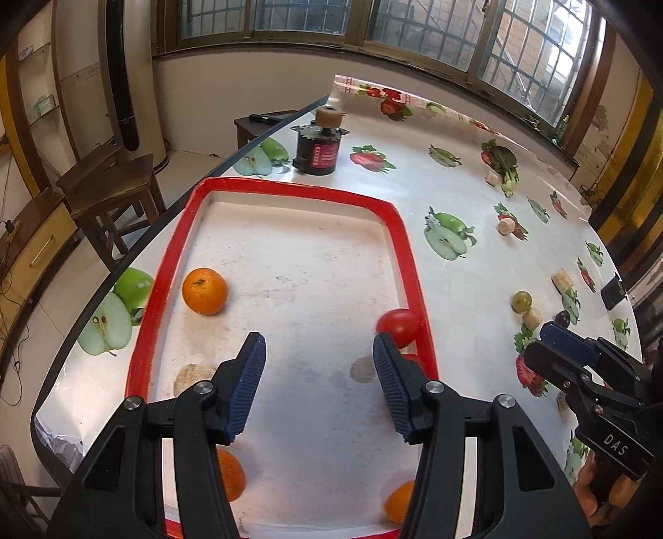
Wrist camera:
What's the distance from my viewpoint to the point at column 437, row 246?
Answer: roughly 28 centimeters
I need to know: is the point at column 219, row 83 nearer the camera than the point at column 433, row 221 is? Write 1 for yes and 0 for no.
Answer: 0
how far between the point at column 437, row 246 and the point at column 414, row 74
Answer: roughly 117 centimeters
